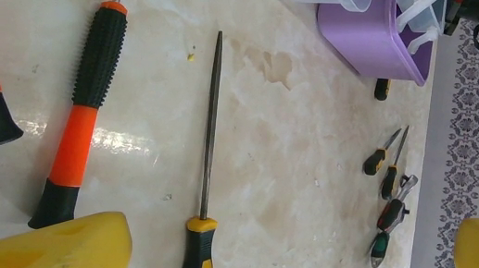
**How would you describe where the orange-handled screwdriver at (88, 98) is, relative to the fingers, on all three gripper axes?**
left 3 inches, then up 0 inches, then forward 2 inches

